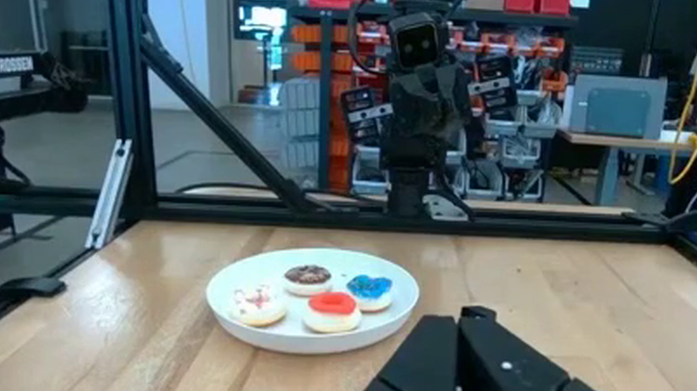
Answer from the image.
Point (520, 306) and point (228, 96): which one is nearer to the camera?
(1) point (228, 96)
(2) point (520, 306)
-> (2) point (520, 306)
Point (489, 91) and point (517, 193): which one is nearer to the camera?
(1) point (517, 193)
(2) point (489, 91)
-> (2) point (489, 91)
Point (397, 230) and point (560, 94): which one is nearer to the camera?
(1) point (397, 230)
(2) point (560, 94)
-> (1) point (397, 230)
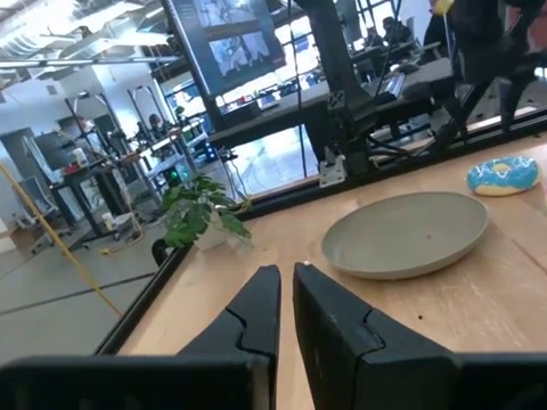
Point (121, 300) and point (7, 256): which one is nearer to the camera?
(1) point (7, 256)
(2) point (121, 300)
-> (2) point (121, 300)
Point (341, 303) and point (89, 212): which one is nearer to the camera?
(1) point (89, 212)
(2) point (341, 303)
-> (2) point (341, 303)
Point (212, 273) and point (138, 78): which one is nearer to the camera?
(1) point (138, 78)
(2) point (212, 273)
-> (2) point (212, 273)
